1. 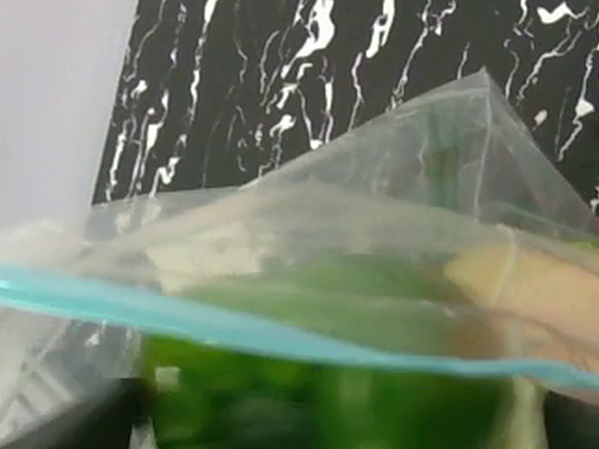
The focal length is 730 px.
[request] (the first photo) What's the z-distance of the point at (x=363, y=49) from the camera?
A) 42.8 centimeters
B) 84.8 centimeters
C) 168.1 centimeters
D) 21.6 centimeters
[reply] A
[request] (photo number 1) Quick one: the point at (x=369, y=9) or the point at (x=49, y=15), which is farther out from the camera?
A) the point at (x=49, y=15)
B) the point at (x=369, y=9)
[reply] A
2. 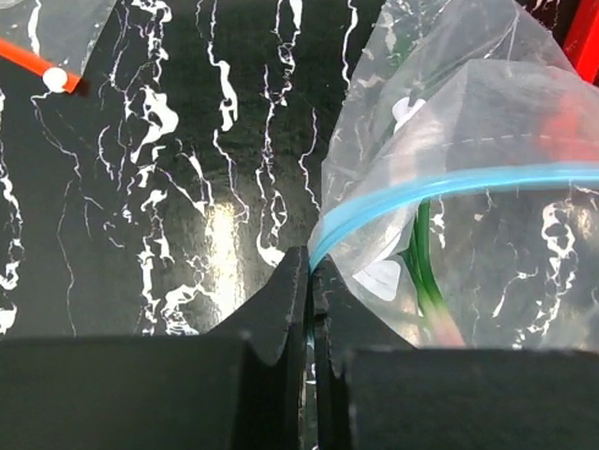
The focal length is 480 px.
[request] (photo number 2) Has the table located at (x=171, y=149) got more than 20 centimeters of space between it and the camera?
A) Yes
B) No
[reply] A
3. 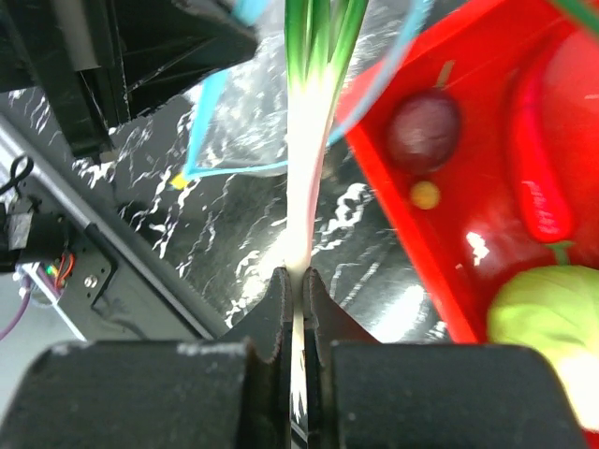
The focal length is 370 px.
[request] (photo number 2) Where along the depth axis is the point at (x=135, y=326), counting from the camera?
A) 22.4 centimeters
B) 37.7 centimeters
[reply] B
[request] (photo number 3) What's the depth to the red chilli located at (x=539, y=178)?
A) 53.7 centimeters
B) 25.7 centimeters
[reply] B
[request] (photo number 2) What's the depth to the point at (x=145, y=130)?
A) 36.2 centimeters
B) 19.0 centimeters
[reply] A
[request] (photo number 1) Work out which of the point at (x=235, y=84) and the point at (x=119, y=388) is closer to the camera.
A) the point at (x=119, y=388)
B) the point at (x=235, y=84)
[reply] A
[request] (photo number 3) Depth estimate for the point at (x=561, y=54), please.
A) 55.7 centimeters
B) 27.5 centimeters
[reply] B
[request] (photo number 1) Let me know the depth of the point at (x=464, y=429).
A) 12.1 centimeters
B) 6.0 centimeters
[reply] A
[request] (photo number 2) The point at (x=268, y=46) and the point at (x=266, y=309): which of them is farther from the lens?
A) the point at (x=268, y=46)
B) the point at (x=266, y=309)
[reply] A
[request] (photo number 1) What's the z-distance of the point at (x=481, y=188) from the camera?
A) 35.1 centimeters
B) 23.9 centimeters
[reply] A
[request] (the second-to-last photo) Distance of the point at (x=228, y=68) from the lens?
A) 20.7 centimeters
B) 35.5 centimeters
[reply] B
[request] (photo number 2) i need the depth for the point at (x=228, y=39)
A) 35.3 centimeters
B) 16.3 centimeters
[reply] A
